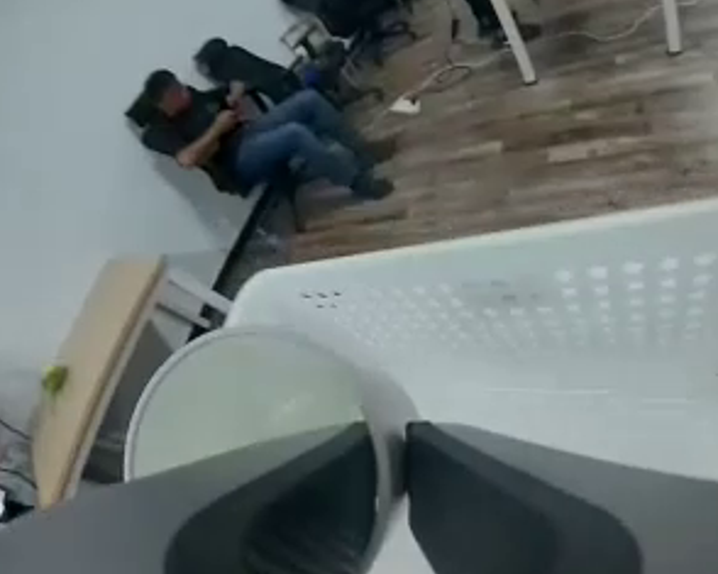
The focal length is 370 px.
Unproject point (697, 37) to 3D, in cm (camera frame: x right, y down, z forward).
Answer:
(152.3, -108.7, 104.9)

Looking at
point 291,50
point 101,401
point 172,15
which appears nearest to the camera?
point 101,401

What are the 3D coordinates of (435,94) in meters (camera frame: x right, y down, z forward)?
(0.469, -1.187, 2.050)

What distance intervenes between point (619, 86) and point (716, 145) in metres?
0.53

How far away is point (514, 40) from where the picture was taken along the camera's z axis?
1391 millimetres

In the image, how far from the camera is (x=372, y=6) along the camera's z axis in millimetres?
2670

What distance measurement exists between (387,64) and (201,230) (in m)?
1.94

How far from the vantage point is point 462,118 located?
1.79m

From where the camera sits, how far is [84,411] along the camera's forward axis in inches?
41.12

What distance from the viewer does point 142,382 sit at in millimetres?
2021

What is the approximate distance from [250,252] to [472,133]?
1598mm

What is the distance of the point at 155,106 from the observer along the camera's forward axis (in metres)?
1.74

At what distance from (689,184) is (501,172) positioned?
29.48 inches

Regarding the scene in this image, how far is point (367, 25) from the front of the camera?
2784 millimetres

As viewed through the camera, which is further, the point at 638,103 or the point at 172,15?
the point at 172,15

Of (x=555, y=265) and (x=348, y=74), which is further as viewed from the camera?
(x=348, y=74)

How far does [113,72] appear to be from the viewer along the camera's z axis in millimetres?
1748

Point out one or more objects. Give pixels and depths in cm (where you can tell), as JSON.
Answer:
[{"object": "cup", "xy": [242, 394]}, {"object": "basket", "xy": [643, 321], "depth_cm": 15.6}]
